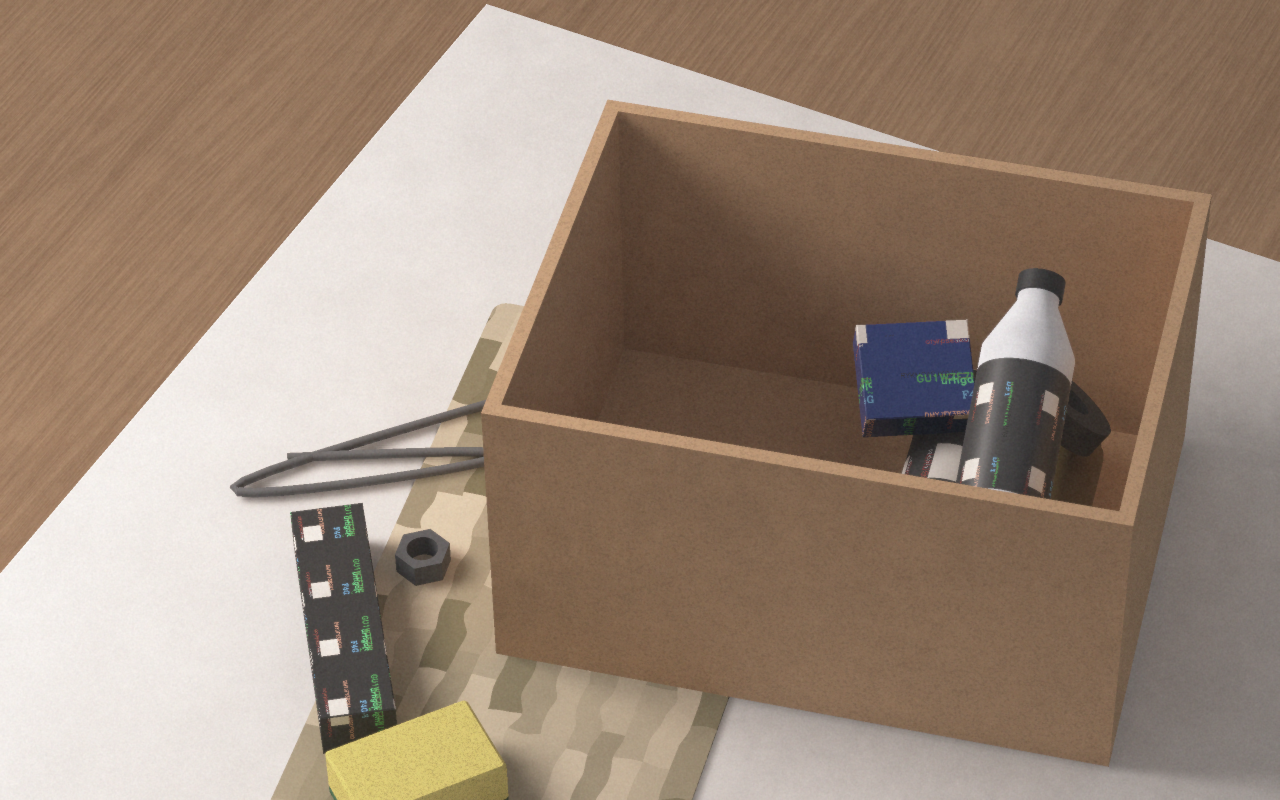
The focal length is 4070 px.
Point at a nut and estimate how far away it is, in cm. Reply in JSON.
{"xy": [423, 547], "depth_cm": 268.9}
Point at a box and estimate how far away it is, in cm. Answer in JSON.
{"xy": [342, 624], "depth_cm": 260.4}
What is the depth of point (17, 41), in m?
4.31
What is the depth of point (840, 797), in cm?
254.4
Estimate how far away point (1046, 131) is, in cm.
417.9
